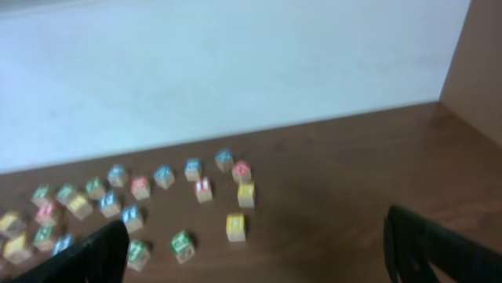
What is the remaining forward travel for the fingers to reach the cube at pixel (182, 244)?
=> 24.0 cm.
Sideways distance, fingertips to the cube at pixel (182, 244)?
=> For the cube at pixel (182, 244): 11.2 cm to the left.
